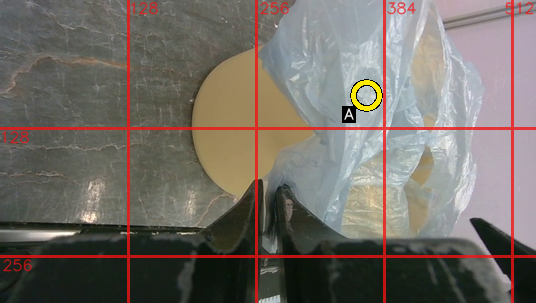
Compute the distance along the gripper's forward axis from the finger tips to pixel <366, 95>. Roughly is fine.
3 cm
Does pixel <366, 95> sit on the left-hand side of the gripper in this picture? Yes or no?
no
